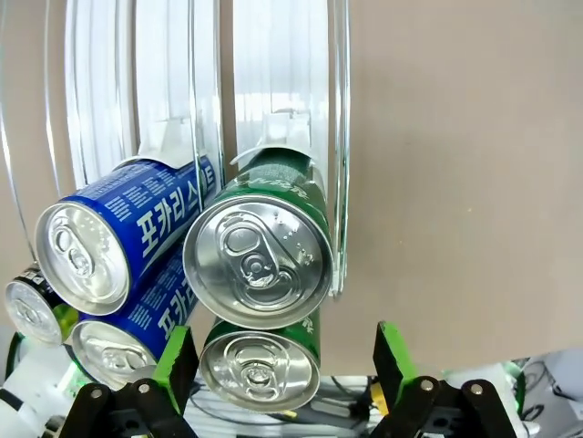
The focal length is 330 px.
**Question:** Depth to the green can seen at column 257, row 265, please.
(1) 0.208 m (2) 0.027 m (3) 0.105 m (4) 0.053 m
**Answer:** 3

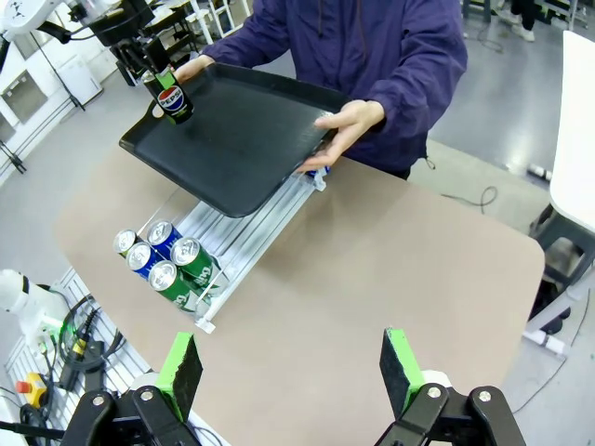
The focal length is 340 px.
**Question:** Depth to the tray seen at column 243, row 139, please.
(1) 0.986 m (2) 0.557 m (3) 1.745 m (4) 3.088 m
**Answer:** 2

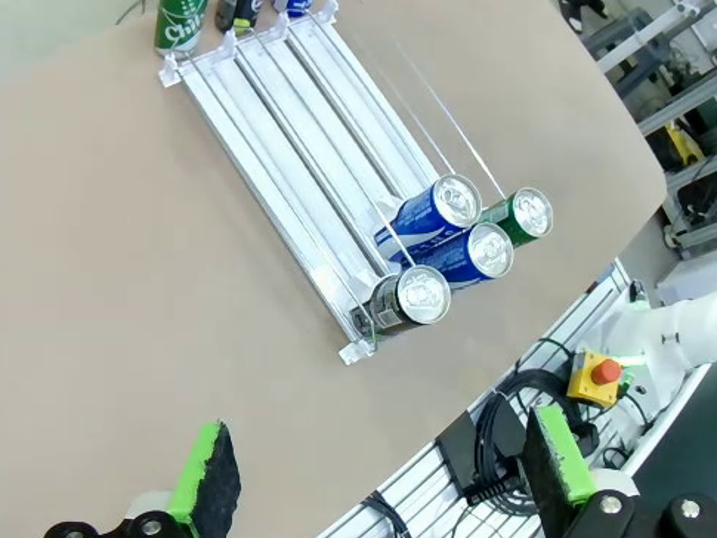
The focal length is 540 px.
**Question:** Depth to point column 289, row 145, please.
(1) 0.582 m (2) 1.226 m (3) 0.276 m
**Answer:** 1

